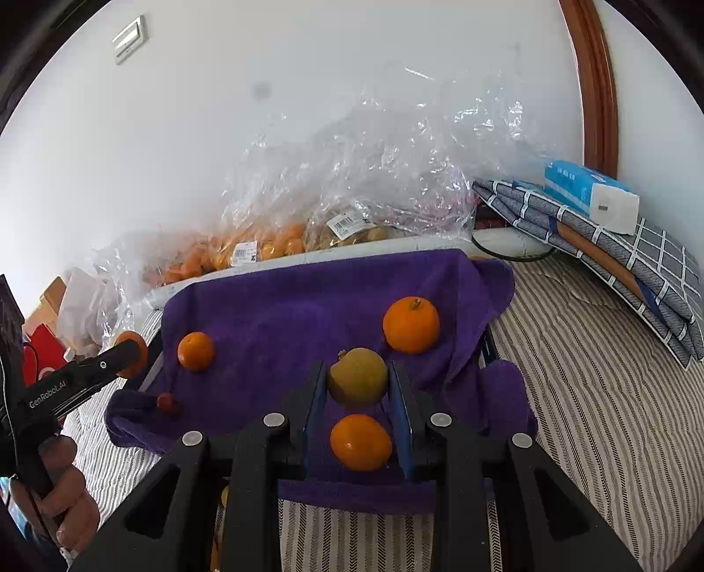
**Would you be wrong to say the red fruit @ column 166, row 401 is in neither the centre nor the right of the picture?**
No.

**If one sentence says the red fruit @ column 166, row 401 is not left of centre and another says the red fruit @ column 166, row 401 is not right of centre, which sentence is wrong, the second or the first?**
The first.

